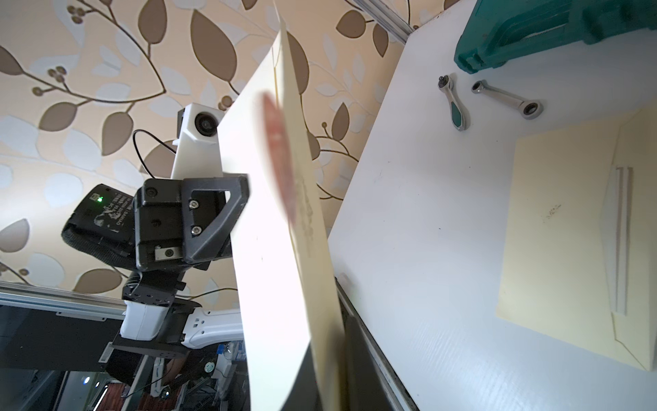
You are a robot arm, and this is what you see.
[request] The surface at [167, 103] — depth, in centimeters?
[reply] 58
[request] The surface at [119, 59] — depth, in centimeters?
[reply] 53
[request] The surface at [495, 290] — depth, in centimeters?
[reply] 28
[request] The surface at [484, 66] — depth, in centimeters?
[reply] 38
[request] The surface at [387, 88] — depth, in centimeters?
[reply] 78
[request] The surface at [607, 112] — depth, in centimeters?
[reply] 24
